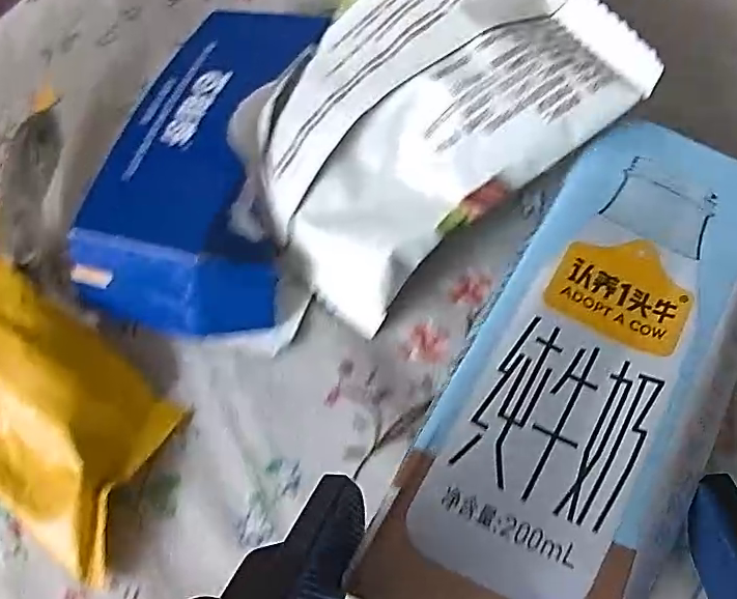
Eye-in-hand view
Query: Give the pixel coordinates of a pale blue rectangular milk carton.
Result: (x=582, y=393)
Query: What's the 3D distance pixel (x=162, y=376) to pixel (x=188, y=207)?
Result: Going straight from pixel (x=162, y=376) to pixel (x=188, y=207) covers 45 mm.
